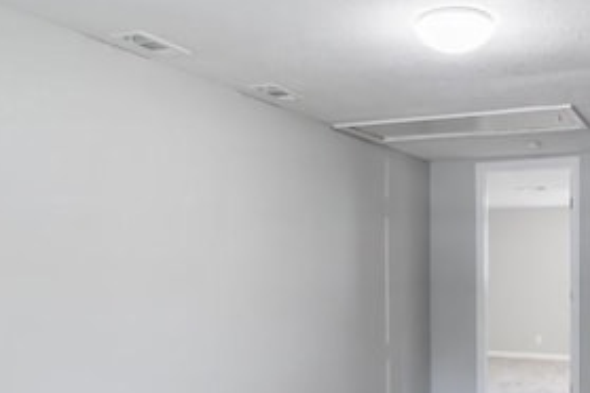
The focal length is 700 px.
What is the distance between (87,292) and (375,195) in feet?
9.06

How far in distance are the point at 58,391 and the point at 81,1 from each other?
4.64 ft

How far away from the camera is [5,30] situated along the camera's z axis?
266 cm

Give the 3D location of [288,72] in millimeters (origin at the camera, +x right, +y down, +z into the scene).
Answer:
(-14, -565, 3387)

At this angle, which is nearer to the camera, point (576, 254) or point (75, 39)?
point (75, 39)

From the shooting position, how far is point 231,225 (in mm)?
3680

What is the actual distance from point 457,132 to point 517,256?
5.49 metres

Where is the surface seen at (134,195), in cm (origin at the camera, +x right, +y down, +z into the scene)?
(-67, 1, 312)

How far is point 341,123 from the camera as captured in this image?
4534mm

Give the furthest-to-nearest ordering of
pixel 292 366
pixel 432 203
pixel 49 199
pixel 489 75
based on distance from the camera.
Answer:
pixel 432 203, pixel 292 366, pixel 489 75, pixel 49 199

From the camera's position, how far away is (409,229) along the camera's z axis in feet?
18.9

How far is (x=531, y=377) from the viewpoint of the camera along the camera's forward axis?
7.68m

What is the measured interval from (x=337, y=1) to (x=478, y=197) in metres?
3.85

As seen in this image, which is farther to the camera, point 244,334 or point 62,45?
point 244,334

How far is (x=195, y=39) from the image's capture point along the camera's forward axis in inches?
116

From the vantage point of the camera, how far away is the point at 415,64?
3.16 meters

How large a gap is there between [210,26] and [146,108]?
0.61m

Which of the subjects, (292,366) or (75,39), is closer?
(75,39)

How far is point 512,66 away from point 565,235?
6799 millimetres

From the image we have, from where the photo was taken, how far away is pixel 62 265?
279 centimetres

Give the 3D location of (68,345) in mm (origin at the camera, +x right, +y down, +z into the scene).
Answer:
(-855, 581, 2785)

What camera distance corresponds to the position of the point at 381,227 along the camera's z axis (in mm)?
5290

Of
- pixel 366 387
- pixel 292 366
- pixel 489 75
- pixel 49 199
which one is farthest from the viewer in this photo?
pixel 366 387
